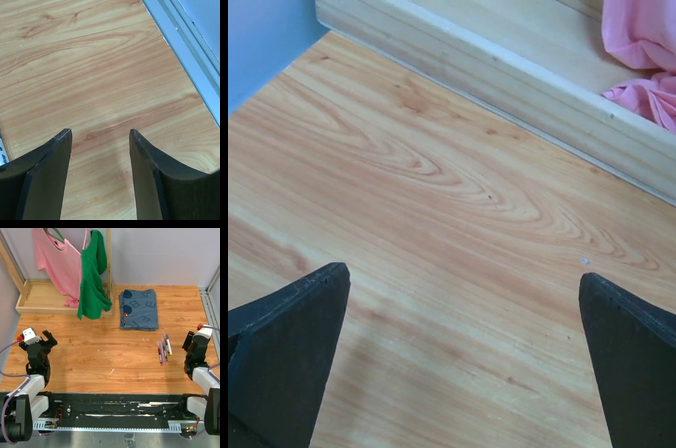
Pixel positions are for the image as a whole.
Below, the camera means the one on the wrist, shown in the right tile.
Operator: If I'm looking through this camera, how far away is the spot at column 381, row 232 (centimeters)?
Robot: 27.7 centimeters.
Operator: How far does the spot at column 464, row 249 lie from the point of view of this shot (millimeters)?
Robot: 283 millimeters.
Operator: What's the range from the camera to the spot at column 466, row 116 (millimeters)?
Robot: 352 millimeters.
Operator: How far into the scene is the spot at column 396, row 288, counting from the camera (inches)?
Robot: 10.2 inches.
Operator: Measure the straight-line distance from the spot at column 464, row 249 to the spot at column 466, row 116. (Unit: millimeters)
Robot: 132 millimeters.
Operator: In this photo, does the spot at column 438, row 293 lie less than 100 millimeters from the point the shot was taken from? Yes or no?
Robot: No.
